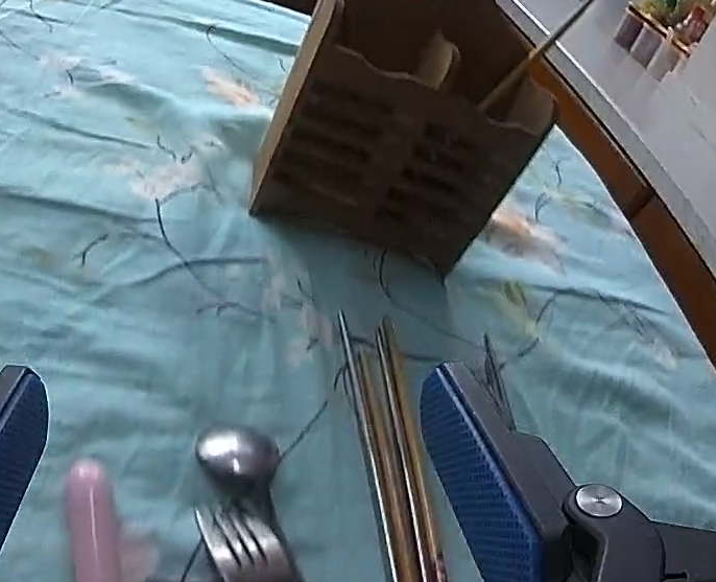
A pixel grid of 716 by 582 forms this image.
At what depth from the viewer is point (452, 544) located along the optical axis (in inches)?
9.82

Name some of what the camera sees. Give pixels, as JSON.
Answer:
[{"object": "fork", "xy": [252, 567]}, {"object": "wooden utensil holder", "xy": [398, 149]}, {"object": "spoon", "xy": [238, 455]}, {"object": "pink-handled knife", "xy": [97, 578]}]

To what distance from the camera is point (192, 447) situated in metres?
0.234

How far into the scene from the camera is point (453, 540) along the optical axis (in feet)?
0.823

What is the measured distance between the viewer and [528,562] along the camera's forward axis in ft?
0.247

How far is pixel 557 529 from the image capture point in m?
0.076

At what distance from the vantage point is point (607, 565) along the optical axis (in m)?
0.068
